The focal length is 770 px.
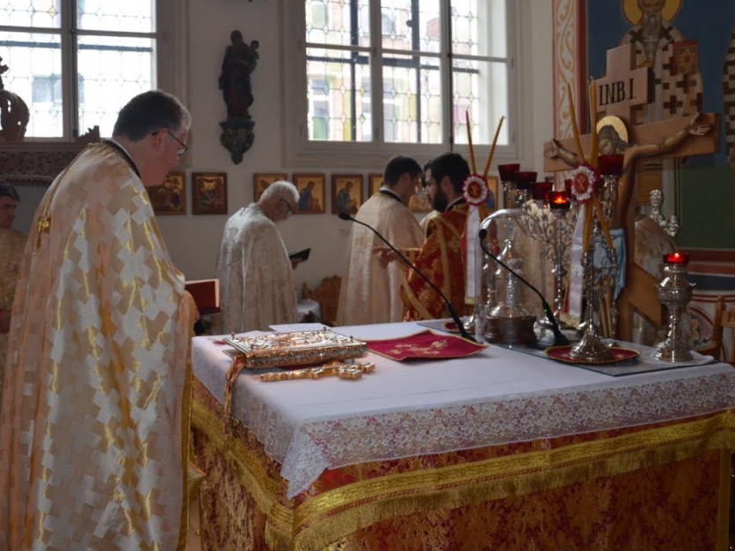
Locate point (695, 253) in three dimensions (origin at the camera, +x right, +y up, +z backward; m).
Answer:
(2.70, 0.18, -6.49)

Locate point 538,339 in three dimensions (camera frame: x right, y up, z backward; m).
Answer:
(0.65, -0.25, -2.99)

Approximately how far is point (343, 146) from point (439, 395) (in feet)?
18.1

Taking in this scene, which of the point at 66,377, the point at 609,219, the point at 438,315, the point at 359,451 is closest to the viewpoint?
the point at 359,451

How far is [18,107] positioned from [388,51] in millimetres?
3701

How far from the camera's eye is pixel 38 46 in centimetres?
642

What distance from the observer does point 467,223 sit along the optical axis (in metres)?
3.77

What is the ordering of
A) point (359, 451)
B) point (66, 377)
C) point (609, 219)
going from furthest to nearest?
point (609, 219) → point (66, 377) → point (359, 451)

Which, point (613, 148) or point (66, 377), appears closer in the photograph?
point (66, 377)

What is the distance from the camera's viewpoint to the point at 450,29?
8.10 metres

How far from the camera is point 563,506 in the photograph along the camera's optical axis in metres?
2.36

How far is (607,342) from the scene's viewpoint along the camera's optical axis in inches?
114

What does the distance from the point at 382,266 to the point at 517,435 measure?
11.8 feet

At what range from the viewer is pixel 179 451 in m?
2.52

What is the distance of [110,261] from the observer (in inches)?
95.2

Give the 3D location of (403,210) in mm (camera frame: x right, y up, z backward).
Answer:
(263, 476, -5611)

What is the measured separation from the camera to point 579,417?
2.28 m

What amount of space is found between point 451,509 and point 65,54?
5734 millimetres

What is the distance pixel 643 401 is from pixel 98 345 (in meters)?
1.70

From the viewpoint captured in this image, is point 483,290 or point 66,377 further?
point 483,290

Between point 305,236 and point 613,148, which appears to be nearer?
point 613,148

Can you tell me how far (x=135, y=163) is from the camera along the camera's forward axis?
2.62m

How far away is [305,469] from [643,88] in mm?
2130
